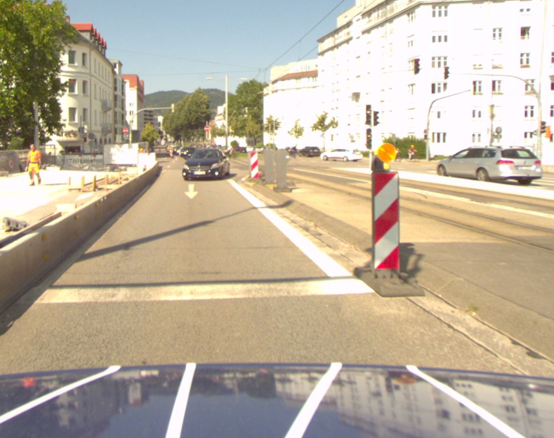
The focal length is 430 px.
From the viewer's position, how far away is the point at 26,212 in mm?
10924

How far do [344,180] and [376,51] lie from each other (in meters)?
46.7

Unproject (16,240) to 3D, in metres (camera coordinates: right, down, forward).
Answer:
(-4.53, 0.43, 6.87)

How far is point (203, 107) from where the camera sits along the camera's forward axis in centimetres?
5890

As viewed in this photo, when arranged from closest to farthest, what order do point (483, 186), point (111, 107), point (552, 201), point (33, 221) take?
point (33, 221), point (552, 201), point (483, 186), point (111, 107)

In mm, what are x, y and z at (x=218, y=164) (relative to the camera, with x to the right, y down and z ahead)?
(-2788, -2472, 19292)

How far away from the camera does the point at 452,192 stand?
1467 cm

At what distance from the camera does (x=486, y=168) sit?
18318mm

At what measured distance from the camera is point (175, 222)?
935 centimetres

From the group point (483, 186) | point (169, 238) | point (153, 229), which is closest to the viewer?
point (169, 238)

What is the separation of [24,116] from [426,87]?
138ft

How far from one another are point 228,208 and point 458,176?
1264cm

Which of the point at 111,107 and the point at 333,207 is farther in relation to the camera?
the point at 111,107

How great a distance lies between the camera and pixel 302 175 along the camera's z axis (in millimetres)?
21873

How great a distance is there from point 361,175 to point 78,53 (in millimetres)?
39830

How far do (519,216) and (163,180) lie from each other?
14.2m

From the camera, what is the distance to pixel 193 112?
60.3 metres

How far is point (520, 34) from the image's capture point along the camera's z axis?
163ft

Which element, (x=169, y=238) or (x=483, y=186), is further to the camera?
(x=483, y=186)

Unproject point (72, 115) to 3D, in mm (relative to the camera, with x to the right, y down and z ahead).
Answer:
(-24552, -11961, 46479)

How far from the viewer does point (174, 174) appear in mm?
24595

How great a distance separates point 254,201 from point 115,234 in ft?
16.5

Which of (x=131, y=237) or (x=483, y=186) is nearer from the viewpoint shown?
(x=131, y=237)
